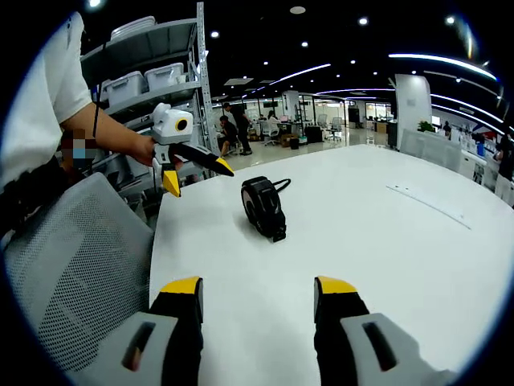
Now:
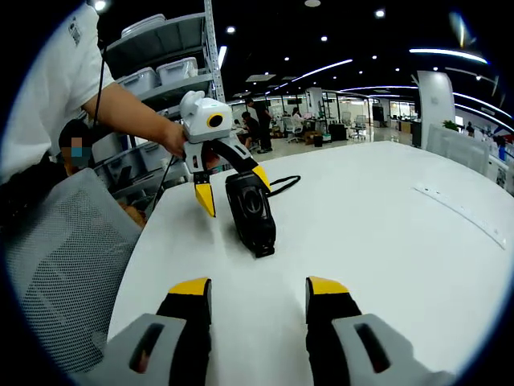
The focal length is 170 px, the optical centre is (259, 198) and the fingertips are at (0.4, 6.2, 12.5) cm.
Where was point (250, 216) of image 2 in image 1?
[268, 210]
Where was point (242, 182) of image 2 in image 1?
[260, 185]
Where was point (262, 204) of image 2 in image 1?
[276, 201]
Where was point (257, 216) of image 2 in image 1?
[273, 210]
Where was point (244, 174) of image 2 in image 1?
[260, 179]
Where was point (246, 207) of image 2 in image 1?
[265, 204]
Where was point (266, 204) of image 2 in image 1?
[278, 201]
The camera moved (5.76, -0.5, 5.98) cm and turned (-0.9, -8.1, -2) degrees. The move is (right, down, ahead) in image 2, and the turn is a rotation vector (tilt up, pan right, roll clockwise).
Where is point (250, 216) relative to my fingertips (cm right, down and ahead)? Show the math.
In image 1: (268, 210)
Lens distortion: small
Corrected for the turn = (268, 210) rotated by (0.9, 8.1, 2) degrees = (292, 208)
Parallax in x = 292 - 250 = 42 px
Pixels from centre = 292 - 259 = 33 px
Depth = (focal length * move right - pixels from centre * move ahead) / parallax = (170 * 5.76 - 33 * 5.98) / 42 = (979.2 - 197.34) / 42 = 781.86 / 42 = 18.6 cm
Right of the camera = (x - centre x) * depth / focal length = (250 - 259) * 18.6 / 170 = -1.0 cm
Down from the camera = (y - centre y) * depth / focal length = (216 - 198) * 18.6 / 170 = 2.0 cm
Offset = (right, down, depth) - fingertips = (-1.0, 2.0, 18.6) - (0.4, 6.2, 12.5) = (-1.4, -4.2, 6.1) cm
Would the fingertips close on that exact spot? no
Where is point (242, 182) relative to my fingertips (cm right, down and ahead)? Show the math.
In image 1: (260, 185)
Lens distortion: small
Corrected for the turn = (260, 185) rotated by (0.9, 8.1, 2) degrees = (285, 183)
Parallax in x = 285 - 242 = 43 px
Pixels from centre = 285 - 259 = 26 px
Depth = (focal length * move right - pixels from centre * move ahead) / parallax = (170 * 5.76 - 26 * 5.98) / 43 = (979.2 - 155.48) / 43 = 823.72 / 43 = 19.2 cm
Right of the camera = (x - centre x) * depth / focal length = (242 - 259) * 19.2 / 170 = -1.9 cm
Down from the camera = (y - centre y) * depth / focal length = (182 - 198) * 19.2 / 170 = -1.8 cm
Offset = (right, down, depth) - fingertips = (-1.9, -1.8, 19.2) - (0.4, 6.2, 12.5) = (-2.3, -8.0, 6.7) cm
Would the fingertips close on that exact spot? no
